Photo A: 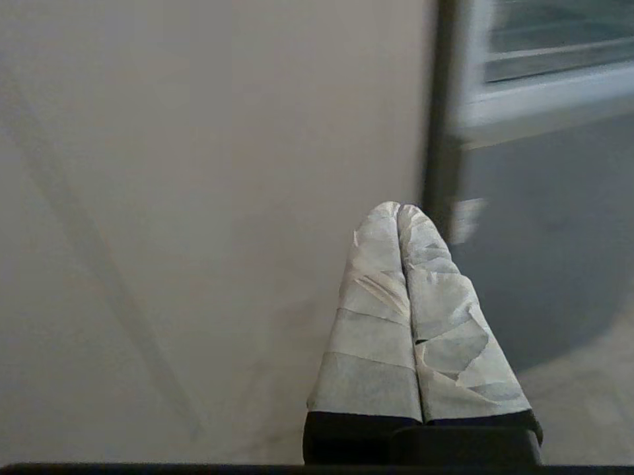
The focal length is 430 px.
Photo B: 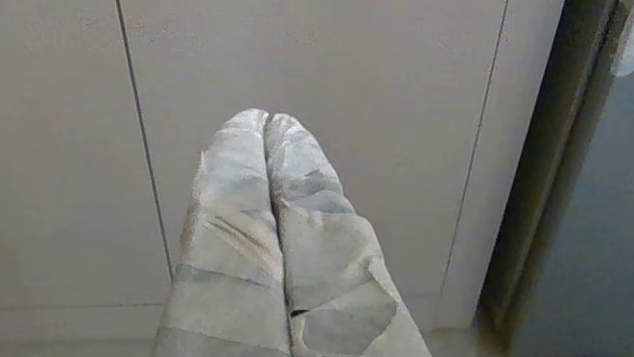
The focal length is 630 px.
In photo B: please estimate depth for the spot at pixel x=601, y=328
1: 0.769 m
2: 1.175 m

2

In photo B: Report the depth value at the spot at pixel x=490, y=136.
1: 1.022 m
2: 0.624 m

1

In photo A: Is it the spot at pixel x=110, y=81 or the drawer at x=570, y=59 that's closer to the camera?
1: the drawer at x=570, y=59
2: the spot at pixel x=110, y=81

2

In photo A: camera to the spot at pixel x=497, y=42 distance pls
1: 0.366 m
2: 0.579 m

2

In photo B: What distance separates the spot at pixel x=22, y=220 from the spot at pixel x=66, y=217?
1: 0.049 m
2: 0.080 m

2

